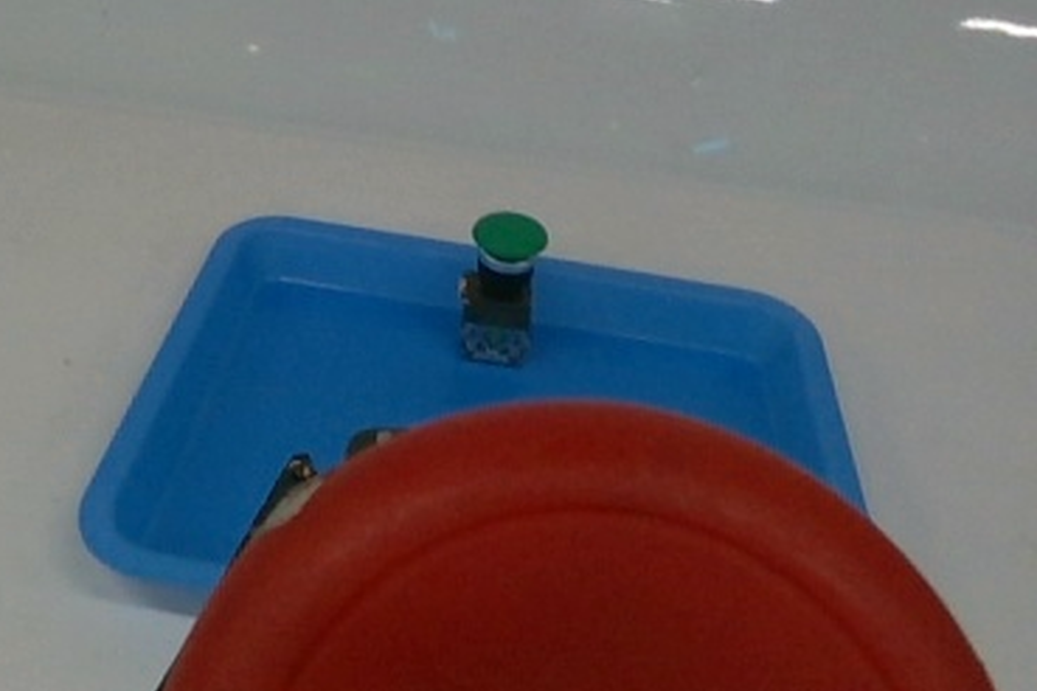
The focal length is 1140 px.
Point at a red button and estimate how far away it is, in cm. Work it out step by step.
Pixel: (588, 664)
Edge pixels: (184, 646), (970, 646)
Apparent size = 970 - 184 = 786 px
True size ≈ 5.2 cm
Distance from the camera = focal length × true size / apparent size = 1140 × 5.2 / 786 = 7.5 cm
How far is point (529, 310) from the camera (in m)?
0.577
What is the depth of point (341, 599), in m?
0.075
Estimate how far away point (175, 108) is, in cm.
83.8
